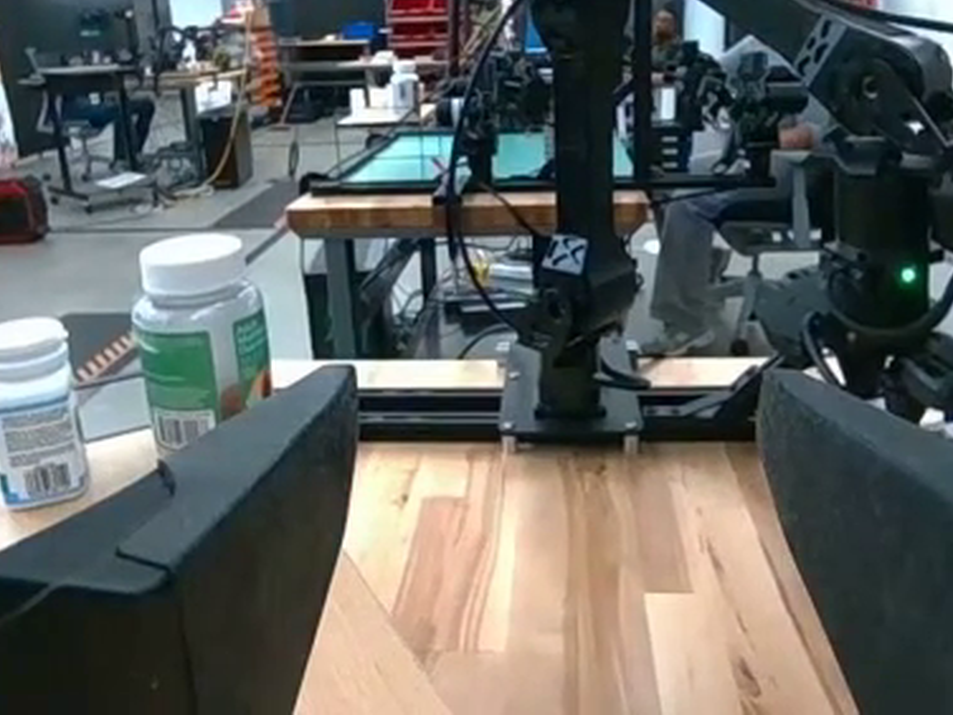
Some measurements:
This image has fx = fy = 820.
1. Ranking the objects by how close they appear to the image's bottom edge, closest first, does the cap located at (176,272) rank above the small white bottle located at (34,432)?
No
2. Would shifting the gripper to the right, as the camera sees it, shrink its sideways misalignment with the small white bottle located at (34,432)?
No
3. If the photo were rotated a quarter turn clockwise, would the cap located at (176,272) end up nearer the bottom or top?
Top
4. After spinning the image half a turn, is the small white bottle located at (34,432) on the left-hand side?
No
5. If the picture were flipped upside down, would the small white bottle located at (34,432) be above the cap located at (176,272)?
Yes
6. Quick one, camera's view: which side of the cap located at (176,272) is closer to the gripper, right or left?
Right
